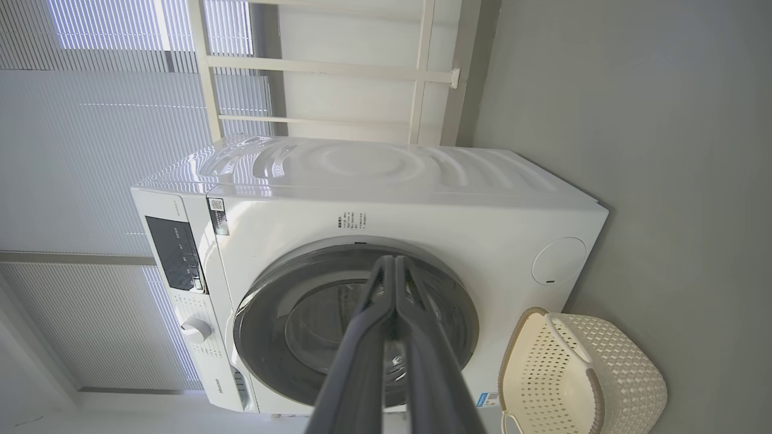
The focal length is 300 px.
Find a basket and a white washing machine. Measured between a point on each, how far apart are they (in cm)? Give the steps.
Basket: at (561, 366), depth ≈ 59.5 cm
White washing machine: at (274, 214), depth ≈ 45.6 cm
Offset across the image ≈ 61.8 cm
Depth offset = 59.5 - 45.6 = 13.9 cm
Straight-line distance = sqrt(offset across the image^2 + depth offset^2) = sqrt(61.8^2 + 13.9^2) = 63.3 cm
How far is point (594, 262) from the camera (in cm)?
53.9
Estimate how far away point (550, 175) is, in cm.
62.1
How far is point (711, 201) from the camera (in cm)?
34.5
